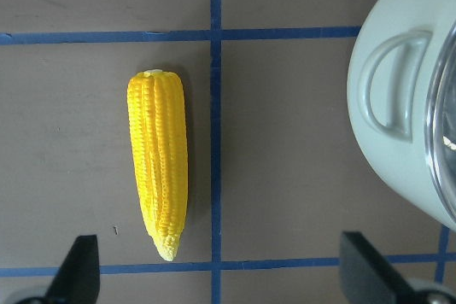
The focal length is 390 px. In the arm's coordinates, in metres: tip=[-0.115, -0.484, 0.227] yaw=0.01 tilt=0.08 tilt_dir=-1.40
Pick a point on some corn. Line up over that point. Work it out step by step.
Corn: pixel (154, 90)
Spot straight below the gripper: (194, 116)
Gap right in the image ≈ -0.035 m
Gap up in the image ≈ 0.033 m
Image right, in the arm's axes = (cos(yaw), sin(yaw)) = (cos(0.01), sin(0.01)) = (1.000, 0.010)
Image up, in the arm's axes = (-sin(yaw), cos(yaw)) = (-0.010, 1.000)
Move = gap right · image right + gap up · image up = -0.035 · (1.000, 0.010) + 0.033 · (-0.010, 1.000) = (-0.035, 0.033) m
Target = tip + move = (-0.115, -0.484) + (-0.035, 0.033) = (-0.150, -0.451) m
Length of the move = √((-0.035)² + 0.033²) = 0.048 m
Lined up before the move (within 0.02 m)? 0.048 ≥ 0.02, so no
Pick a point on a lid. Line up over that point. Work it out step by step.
Lid: pixel (441, 98)
Spot straight below the gripper: (194, 116)
Gap right in the image ≈ 0.148 m
Gap up in the image ≈ 0.041 m
Image right, in the arm's axes = (cos(yaw), sin(yaw)) = (cos(0.01), sin(0.01)) = (1.000, 0.010)
Image up, in the arm's axes = (-sin(yaw), cos(yaw)) = (-0.010, 1.000)
Move = gap right · image right + gap up · image up = 0.148 · (1.000, 0.010) + 0.041 · (-0.010, 1.000) = (0.148, 0.042) m
Target = tip + move = (-0.115, -0.484) + (0.148, 0.042) = (0.033, -0.442) m
Length of the move = √(0.148² + 0.042²) = 0.154 m
Lined up before the move (within 0.02 m)? 0.154 ≥ 0.02, so no
